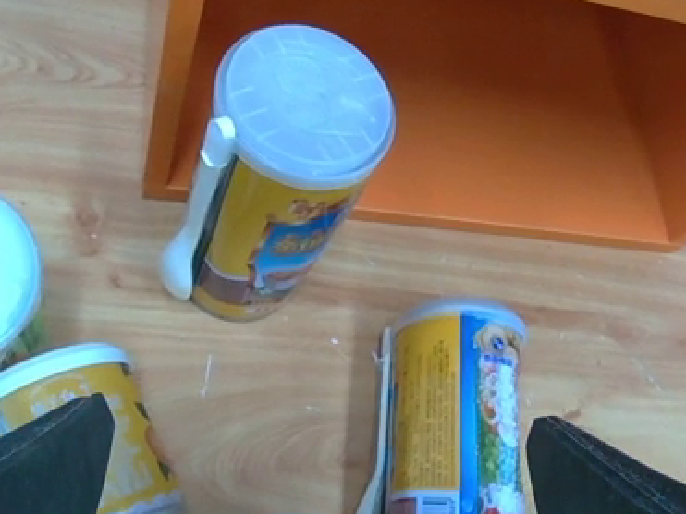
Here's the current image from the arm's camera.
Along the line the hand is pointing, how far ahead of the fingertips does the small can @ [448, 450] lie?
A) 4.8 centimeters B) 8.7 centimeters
B
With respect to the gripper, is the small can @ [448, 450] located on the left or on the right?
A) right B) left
A
